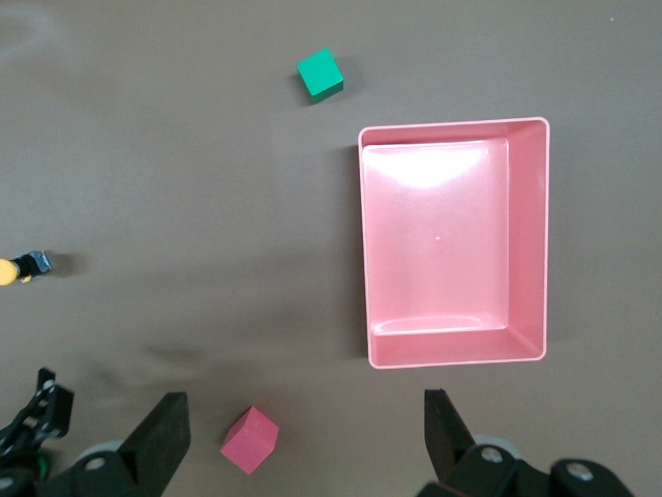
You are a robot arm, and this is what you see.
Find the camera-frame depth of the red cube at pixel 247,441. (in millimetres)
607

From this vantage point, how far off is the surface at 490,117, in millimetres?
594

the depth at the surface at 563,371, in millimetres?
648

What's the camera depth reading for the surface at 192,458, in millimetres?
685

